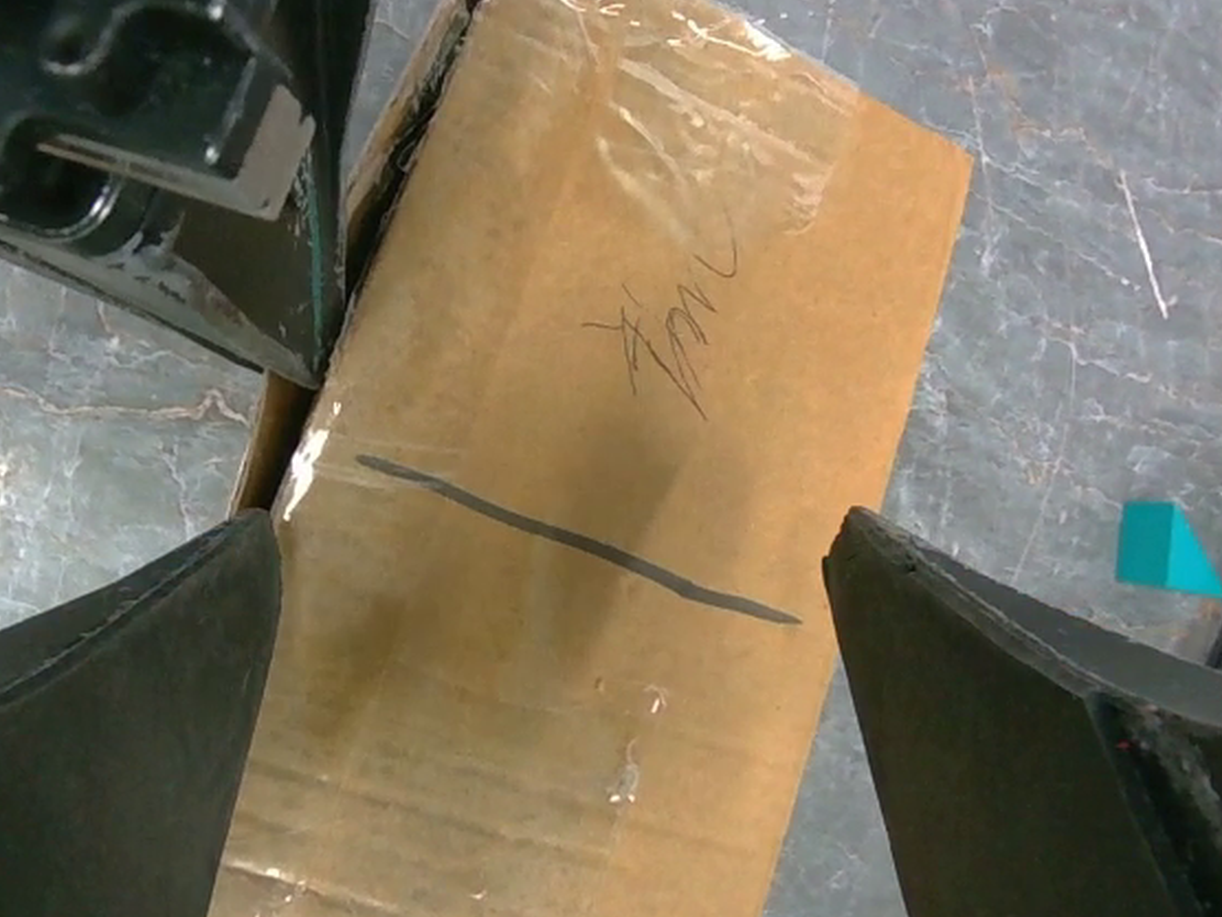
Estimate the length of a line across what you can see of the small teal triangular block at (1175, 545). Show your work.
True size ≈ 3.2 cm
Endpoints: (1168, 587), (1181, 511)
Size in the image = sqrt((1181 - 1168)^2 + (587 - 511)^2) = 77 px
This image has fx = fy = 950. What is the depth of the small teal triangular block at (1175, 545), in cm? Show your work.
Distance from the camera = focal length * true size / size in the image = 950 * 3.2 / 77 = 39.5 cm
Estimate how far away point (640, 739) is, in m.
0.173
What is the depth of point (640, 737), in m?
0.173
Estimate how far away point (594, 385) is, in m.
0.176
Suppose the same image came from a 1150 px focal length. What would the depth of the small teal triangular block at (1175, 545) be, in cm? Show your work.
Distance from the camera = focal length * true size / size in the image = 1150 * 3.2 / 77 = 47.8 cm
